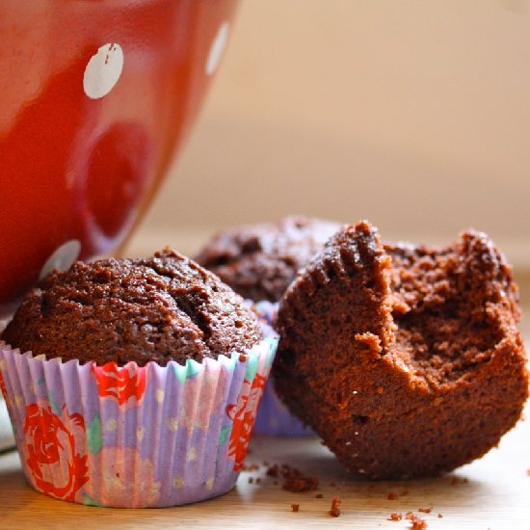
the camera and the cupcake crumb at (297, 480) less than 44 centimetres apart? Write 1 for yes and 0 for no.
1
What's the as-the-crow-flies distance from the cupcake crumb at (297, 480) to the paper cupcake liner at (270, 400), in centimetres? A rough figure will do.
5
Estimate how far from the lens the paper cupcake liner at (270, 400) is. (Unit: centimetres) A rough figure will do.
39
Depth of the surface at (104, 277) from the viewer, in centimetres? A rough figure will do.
33
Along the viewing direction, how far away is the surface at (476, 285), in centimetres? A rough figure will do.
35
